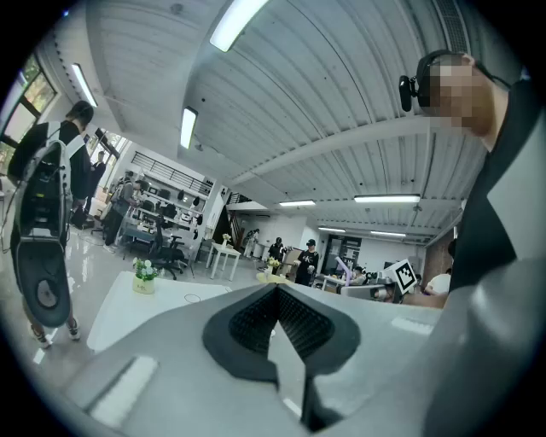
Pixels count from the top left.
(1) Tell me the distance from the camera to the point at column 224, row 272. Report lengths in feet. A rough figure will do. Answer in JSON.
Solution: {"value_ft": 11}
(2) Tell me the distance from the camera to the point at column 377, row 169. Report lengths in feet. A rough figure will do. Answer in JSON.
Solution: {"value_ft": 6}
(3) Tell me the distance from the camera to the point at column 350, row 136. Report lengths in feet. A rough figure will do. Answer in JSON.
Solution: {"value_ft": 4}
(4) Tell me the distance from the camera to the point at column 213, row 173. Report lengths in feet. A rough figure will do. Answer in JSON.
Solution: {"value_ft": 12}
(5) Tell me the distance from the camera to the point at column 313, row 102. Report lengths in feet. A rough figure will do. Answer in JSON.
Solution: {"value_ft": 4}
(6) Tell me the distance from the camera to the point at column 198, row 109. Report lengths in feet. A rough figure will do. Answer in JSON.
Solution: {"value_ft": 5}
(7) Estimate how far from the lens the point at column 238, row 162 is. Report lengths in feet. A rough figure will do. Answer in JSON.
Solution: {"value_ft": 10}
